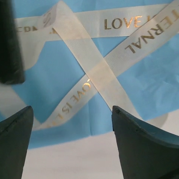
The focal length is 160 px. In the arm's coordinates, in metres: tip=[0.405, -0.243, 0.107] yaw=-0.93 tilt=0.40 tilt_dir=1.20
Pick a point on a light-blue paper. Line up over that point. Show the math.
Light-blue paper: at (176, 67)
Where the gripper would land: (78, 91)
Offset right in the image ~ 0.095 m
Offset up in the image ~ 0.029 m
Image right, in the arm's axes = (cos(yaw), sin(yaw)) = (cos(-0.93), sin(-0.93)) = (0.598, -0.802)
Image up, in the arm's axes = (-sin(yaw), cos(yaw)) = (0.802, 0.598)
Move = offset right * image right + offset up * image up = 0.095 * (0.598, -0.802) + 0.029 * (0.802, 0.598) = (0.080, -0.059) m
New position = tip + move = (0.405, -0.243) + (0.080, -0.059) = (0.485, -0.302) m
Distance to move = sqrt(0.080**2 + (-0.059)**2) = 0.099 m
Lined up before the move (within 0.02 m)? 0.099 >= 0.02, so no
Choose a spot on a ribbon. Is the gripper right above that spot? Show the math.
Ribbon: at (138, 24)
Where the gripper would land: (78, 91)
Offset right in the image ~ 0.053 m
Offset up in the image ~ 0.068 m
Image right, in the arm's axes = (cos(yaw), sin(yaw)) = (cos(-0.93), sin(-0.93)) = (0.598, -0.802)
Image up, in the arm's axes = (-sin(yaw), cos(yaw)) = (0.802, 0.598)
Move = offset right * image right + offset up * image up = 0.053 * (0.598, -0.802) + 0.068 * (0.802, 0.598) = (0.086, -0.002) m
New position = tip + move = (0.405, -0.243) + (0.086, -0.002) = (0.491, -0.245) m
Distance to move = sqrt(0.086**2 + (-0.002)**2) = 0.086 m
Lined up (within 0.02 m)? 0.086 >= 0.02, so no
